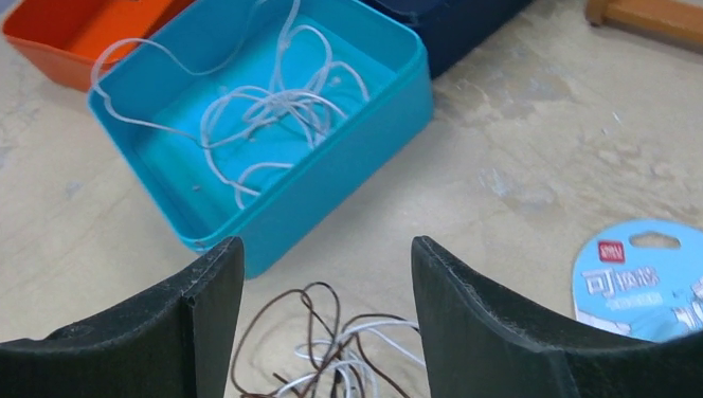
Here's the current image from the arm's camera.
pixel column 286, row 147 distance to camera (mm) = 330
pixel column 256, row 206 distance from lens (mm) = 247
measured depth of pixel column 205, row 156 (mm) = 345
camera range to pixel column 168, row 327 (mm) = 80
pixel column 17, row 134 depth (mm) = 419
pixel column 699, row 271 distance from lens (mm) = 231
